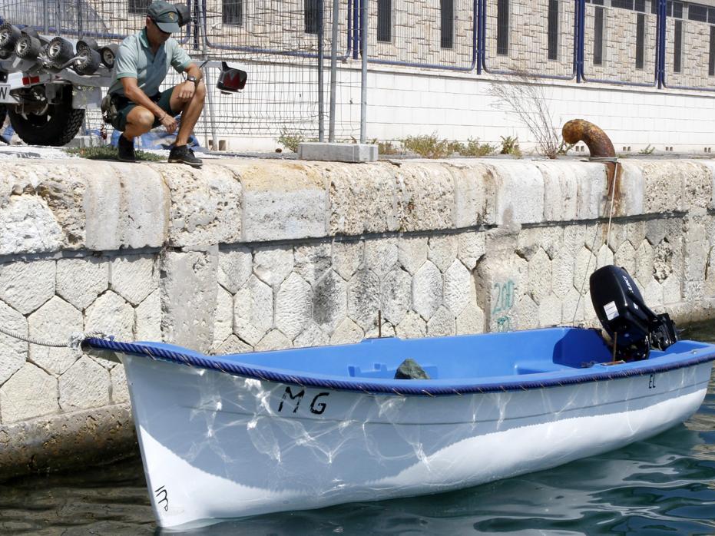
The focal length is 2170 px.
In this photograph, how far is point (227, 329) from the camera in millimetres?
12999

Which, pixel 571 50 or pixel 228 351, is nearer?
pixel 228 351

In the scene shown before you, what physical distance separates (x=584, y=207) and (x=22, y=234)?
7.79 metres

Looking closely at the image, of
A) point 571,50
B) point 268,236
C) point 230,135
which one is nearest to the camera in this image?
point 268,236

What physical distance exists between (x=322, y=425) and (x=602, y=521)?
5.48ft

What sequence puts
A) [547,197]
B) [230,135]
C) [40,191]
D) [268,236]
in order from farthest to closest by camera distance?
[230,135], [547,197], [268,236], [40,191]

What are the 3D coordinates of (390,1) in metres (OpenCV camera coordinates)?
(0.44, -3.58, 29.19)

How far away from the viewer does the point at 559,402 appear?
12212mm

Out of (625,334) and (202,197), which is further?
(625,334)

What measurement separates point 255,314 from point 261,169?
2.92 feet

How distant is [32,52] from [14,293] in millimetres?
6166

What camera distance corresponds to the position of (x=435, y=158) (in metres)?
18.8

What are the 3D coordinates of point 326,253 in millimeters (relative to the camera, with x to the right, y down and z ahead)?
(-202, -96, 13937)

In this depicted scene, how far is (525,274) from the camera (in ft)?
55.8

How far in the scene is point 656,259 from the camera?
65.7 ft

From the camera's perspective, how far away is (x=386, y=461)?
11.1 meters

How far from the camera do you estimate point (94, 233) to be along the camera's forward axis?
11.5 meters

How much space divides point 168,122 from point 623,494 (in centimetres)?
351

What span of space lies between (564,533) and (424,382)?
3.46 ft

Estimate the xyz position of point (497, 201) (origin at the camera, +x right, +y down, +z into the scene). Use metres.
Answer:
(1.04, -0.49, 16.13)

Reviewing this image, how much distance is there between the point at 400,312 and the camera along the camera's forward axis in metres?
15.0

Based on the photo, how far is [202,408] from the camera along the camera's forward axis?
10.2m

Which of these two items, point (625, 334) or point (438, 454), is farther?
point (625, 334)
